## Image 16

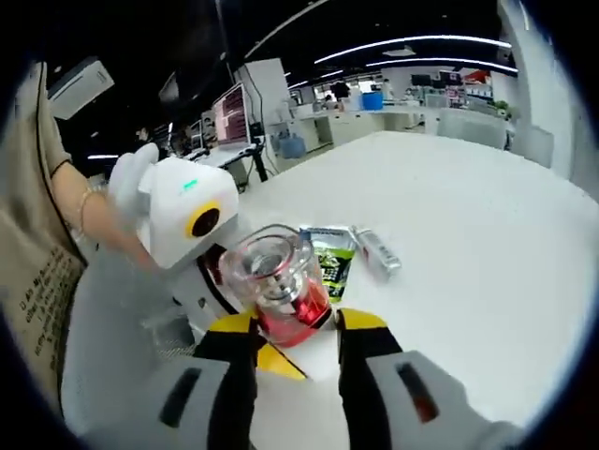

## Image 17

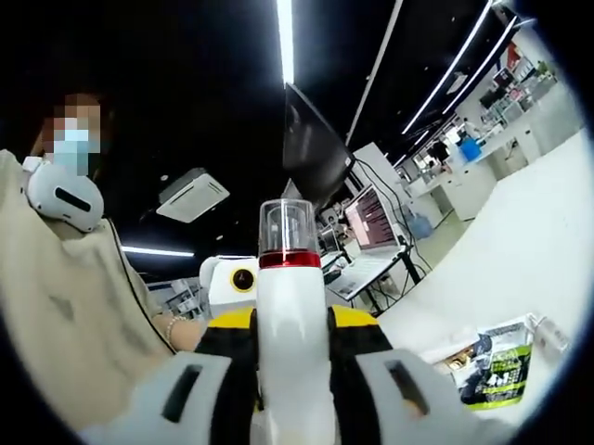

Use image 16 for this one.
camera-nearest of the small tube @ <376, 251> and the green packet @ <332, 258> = the small tube
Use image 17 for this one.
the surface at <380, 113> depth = 358.0 centimetres
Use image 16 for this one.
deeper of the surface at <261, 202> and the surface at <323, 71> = the surface at <323, 71>
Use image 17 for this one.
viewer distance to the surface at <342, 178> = 57.0 centimetres
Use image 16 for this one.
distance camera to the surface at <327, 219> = 39.0 centimetres
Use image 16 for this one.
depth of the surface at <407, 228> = 30.3 centimetres
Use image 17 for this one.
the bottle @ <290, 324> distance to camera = 8.9 centimetres
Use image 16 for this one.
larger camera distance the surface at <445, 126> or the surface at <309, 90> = the surface at <309, 90>
